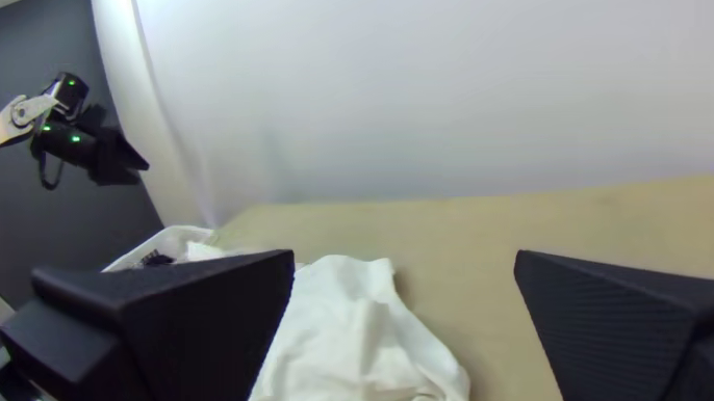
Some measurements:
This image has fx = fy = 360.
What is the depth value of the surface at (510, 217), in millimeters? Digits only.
485
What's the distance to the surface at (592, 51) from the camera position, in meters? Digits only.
0.428
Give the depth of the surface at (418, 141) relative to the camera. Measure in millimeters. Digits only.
694
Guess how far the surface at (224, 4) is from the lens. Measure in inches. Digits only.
30.8
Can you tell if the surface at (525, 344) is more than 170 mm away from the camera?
yes
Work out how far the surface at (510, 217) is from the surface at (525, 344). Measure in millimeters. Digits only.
240
